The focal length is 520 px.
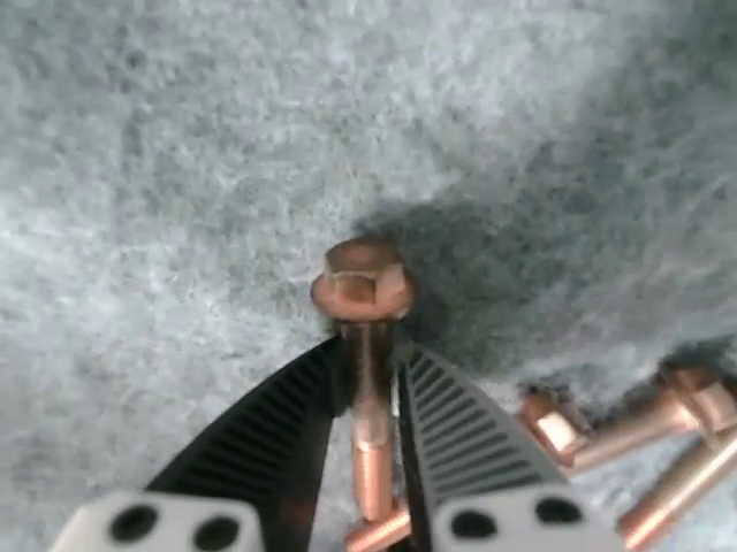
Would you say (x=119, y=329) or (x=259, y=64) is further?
(x=119, y=329)

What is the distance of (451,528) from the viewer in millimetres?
74

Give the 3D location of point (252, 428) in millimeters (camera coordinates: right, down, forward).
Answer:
(-21, 28, 97)

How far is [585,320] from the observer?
125mm

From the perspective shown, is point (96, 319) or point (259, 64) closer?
point (259, 64)

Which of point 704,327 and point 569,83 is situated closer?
point 569,83

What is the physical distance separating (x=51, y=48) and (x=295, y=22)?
0.047 metres

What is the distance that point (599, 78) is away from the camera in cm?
10.0

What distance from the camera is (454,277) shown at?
0.121 m

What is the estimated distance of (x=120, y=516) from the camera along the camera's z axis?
7.4 centimetres

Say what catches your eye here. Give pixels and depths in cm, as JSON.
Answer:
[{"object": "bolt", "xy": [363, 282], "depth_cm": 10.5}, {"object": "loose bolts", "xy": [628, 431], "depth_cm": 13.3}]

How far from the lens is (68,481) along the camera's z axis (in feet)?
0.498

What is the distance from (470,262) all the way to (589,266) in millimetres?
27

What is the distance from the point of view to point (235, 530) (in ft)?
0.242

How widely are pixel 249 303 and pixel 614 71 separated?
0.092 meters

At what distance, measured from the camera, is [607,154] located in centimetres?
10.7

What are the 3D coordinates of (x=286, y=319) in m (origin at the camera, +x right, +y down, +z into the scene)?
(-0.020, 0.010, 0.127)

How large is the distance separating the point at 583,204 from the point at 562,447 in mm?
63
